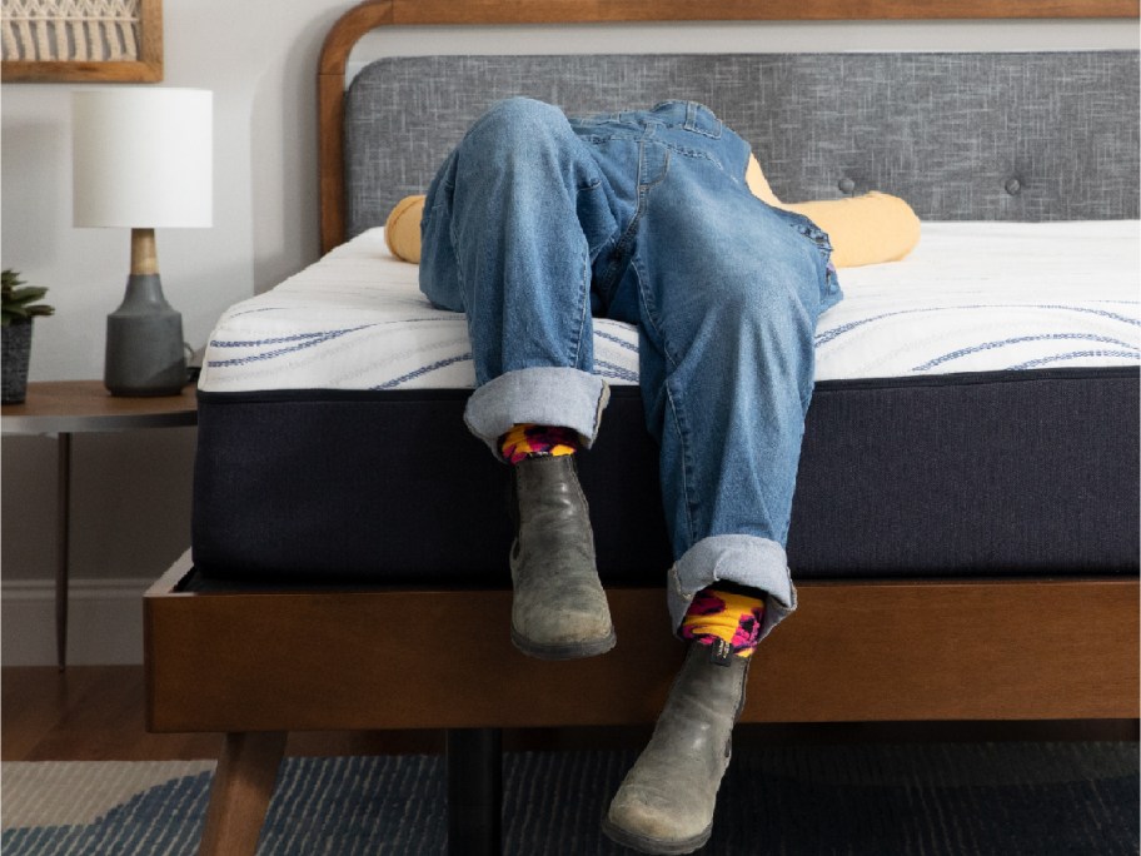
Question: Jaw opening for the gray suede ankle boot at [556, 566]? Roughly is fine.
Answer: ~0.1 meters.

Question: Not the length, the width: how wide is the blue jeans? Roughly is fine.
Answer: ~0.4 meters.

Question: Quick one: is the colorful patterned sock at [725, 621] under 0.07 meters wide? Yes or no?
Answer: No.

